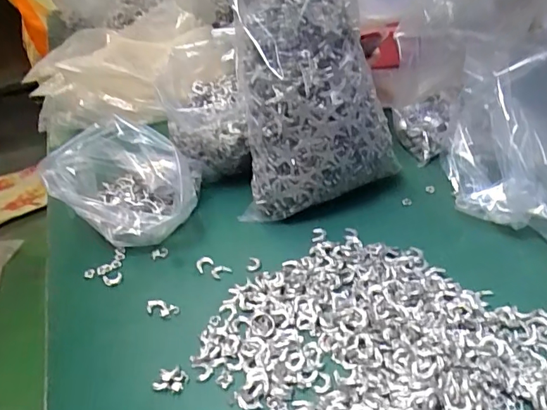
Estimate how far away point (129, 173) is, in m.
0.493
